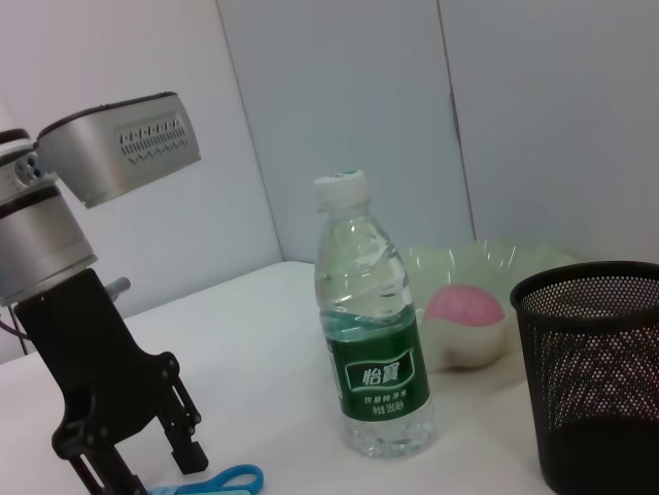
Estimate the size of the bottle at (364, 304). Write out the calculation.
True size ≈ 17.8 cm
Edges: (336, 175), (398, 456)
Size in the image = √((398 − 336)² + (456 − 175)²) = 288 px
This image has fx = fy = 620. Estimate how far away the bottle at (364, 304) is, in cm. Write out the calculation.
Distance from the camera = focal length × true size ÷ size in the image = 620 × 17.8 ÷ 288 = 38.3 cm
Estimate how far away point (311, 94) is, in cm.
78.7
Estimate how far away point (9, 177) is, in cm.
32.2
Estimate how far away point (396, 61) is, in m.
0.66
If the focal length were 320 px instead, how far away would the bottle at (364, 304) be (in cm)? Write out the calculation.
Distance from the camera = focal length × true size ÷ size in the image = 320 × 17.8 ÷ 288 = 19.8 cm
